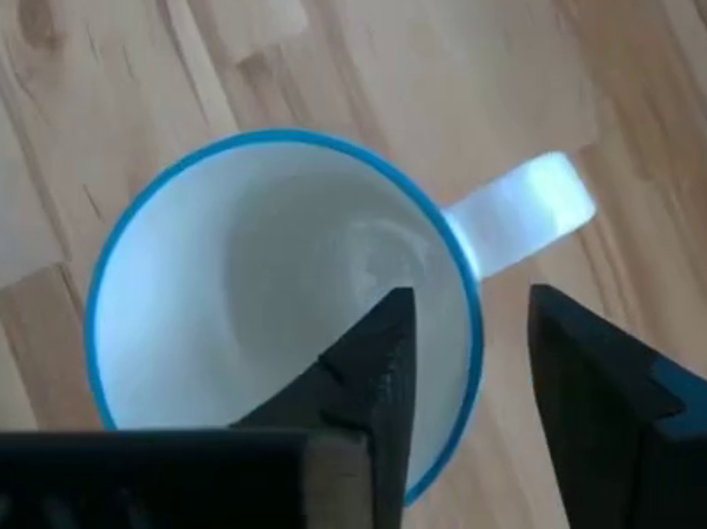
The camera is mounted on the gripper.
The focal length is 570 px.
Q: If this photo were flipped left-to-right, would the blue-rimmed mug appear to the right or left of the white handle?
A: right
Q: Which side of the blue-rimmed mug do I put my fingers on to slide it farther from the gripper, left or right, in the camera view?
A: right
